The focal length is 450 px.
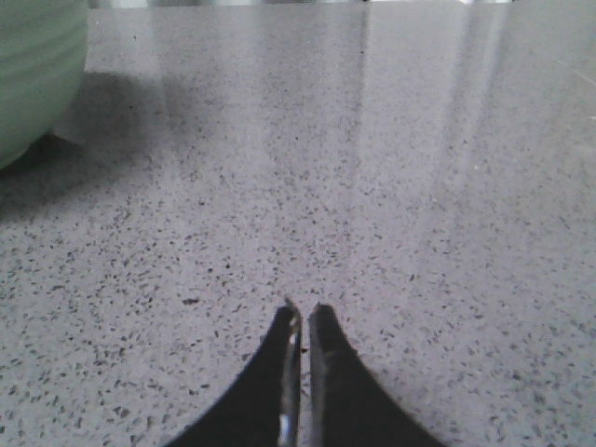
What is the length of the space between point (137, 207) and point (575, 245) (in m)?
0.206

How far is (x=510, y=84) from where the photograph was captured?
14.27 inches

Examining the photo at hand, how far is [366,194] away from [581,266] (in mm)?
100

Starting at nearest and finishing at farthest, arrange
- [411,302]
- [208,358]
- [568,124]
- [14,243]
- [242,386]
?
[242,386] < [208,358] < [411,302] < [14,243] < [568,124]

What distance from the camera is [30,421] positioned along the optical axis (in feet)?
0.452

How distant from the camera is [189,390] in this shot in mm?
146

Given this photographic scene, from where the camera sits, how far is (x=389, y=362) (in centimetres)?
15.5

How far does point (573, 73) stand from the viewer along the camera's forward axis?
382 millimetres

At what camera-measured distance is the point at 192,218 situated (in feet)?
0.721

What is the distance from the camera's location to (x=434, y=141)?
286mm

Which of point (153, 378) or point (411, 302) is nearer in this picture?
point (153, 378)

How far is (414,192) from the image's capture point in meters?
0.239

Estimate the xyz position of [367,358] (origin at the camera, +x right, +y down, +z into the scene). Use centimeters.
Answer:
(2.2, 4.9, 15.7)

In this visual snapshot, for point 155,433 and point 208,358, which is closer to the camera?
point 155,433

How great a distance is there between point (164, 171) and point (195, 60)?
0.191 metres

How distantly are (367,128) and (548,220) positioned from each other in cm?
12.3

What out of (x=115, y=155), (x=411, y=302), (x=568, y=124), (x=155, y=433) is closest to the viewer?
(x=155, y=433)

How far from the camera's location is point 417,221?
0.219 meters

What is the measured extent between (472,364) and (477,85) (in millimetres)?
268

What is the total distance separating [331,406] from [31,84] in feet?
0.679

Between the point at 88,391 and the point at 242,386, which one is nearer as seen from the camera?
the point at 242,386

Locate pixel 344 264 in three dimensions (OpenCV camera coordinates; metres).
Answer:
(0.018, 0.021, 0.194)

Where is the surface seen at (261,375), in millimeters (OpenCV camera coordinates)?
(-7, 29, 81)
